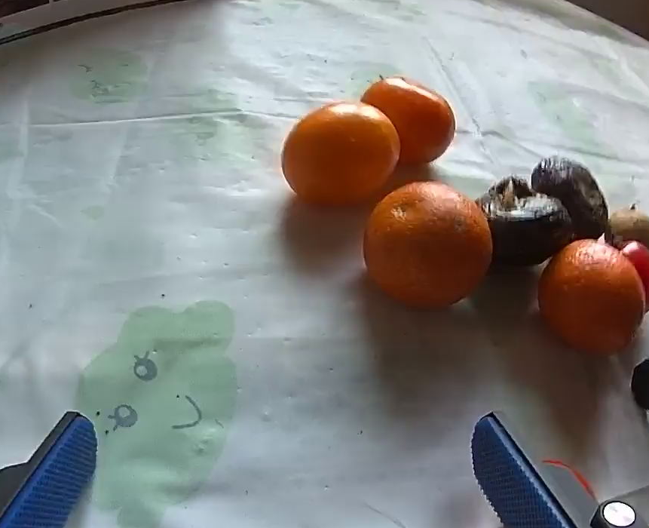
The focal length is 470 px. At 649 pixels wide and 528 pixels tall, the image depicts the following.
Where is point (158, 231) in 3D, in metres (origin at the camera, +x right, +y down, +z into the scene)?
(-0.056, -0.011, 0.151)

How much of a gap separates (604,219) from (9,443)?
228mm

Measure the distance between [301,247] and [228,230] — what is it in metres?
0.026

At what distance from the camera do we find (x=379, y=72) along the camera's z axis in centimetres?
24.8

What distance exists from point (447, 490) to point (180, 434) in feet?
0.239

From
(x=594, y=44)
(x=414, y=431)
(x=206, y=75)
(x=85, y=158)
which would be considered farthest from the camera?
(x=594, y=44)

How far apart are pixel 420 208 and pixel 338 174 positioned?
3.5 centimetres

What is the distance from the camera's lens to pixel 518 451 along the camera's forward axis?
3.57 inches

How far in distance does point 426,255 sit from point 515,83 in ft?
0.691

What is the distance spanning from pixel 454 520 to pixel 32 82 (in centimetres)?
28.4

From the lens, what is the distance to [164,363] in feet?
0.398

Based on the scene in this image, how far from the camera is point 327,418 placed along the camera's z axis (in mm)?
119

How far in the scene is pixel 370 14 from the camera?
0.308 meters

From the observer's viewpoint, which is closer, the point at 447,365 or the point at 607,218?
the point at 447,365

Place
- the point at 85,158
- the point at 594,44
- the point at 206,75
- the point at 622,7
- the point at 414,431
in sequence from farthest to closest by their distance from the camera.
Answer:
the point at 622,7 > the point at 594,44 > the point at 206,75 > the point at 85,158 > the point at 414,431

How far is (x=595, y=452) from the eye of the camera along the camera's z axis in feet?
0.399

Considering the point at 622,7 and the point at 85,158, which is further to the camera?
the point at 622,7

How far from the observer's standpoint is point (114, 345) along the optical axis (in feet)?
0.401

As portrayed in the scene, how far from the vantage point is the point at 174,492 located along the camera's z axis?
100 millimetres

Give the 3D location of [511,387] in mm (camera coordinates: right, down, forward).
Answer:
(59, 37, 133)

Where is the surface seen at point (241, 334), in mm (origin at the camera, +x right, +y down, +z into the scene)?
(-24, 20, 131)

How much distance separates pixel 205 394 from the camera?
11.8 cm
